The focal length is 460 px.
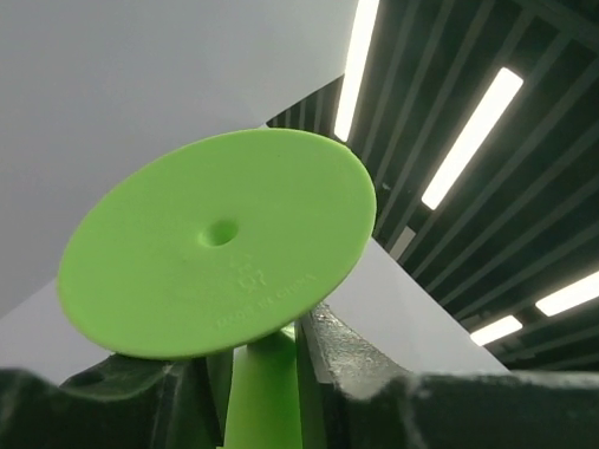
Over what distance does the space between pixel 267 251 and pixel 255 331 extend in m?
0.02

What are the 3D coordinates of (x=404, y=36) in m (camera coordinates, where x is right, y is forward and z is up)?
(0.495, 2.214, 0.890)

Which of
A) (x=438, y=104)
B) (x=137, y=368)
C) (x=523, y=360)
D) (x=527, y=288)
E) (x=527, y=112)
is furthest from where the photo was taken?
(x=523, y=360)

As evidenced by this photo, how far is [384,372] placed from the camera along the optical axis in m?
0.07

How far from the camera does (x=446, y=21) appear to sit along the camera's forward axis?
6.596 feet

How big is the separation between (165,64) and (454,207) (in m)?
2.37

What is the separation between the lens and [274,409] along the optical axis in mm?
120

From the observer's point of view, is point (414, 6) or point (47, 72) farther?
point (414, 6)

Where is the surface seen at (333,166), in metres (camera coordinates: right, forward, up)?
(0.008, 0.105, 0.013)

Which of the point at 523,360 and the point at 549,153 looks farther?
the point at 523,360

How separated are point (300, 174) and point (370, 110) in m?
2.79

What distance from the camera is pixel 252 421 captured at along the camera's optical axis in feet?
0.40

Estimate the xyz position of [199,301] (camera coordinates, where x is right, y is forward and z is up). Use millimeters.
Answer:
(-19, 86, -15)

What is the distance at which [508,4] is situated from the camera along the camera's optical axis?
1754mm

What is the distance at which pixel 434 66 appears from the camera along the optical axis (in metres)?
2.23

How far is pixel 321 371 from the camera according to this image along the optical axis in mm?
76

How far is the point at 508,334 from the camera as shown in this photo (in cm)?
322.1

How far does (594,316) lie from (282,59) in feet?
7.63

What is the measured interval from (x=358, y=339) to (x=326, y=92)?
299.9 centimetres

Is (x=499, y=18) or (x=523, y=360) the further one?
(x=523, y=360)

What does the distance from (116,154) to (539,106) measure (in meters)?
1.76

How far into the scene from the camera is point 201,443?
9.0 cm

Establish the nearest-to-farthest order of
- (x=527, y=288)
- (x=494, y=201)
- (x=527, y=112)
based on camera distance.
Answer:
(x=527, y=112), (x=494, y=201), (x=527, y=288)
